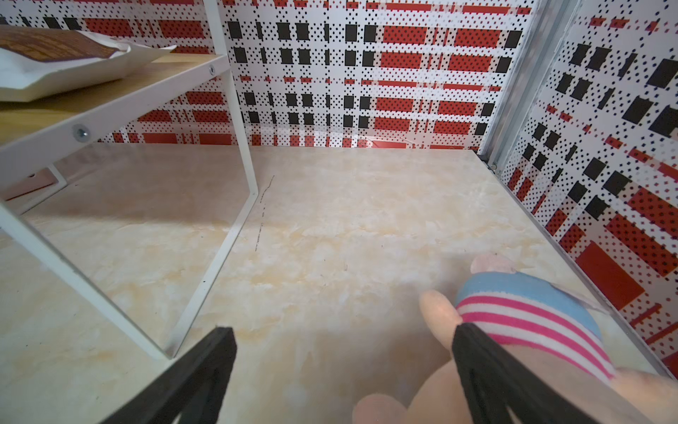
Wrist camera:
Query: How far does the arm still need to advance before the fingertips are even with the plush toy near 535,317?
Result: 3.0 cm or so.
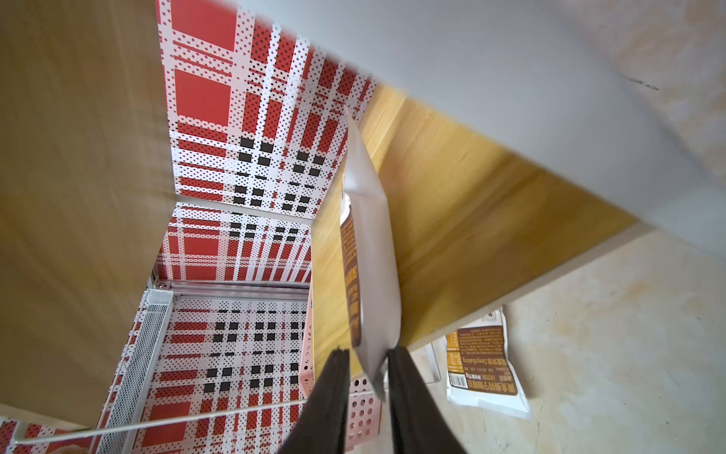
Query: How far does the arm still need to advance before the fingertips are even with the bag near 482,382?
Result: 9.7 cm or so.
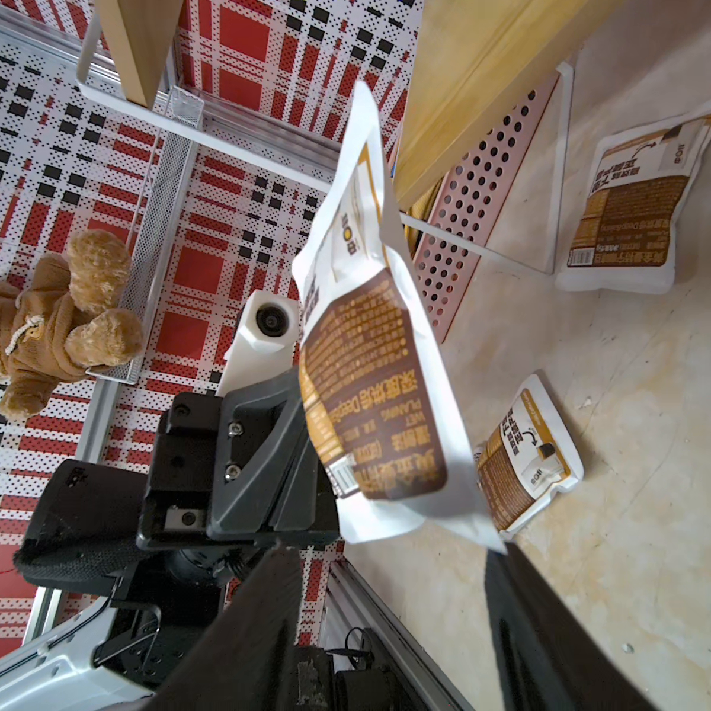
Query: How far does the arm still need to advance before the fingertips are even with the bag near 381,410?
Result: 2.7 cm or so.
